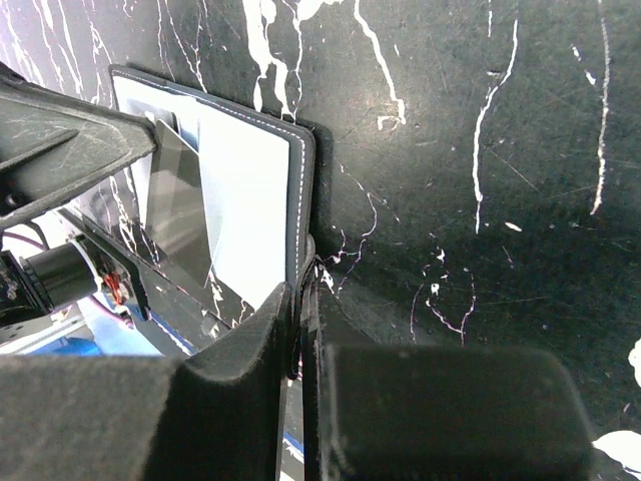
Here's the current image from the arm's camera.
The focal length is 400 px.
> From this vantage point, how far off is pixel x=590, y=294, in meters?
0.101 meters.
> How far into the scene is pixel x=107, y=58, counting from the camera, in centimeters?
23.2 centimeters.
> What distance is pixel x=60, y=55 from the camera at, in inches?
11.1 inches.
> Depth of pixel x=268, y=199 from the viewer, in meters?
0.165 meters.
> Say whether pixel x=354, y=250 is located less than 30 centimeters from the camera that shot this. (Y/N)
Y.
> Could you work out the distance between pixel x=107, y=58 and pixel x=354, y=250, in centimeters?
19.6 centimeters.
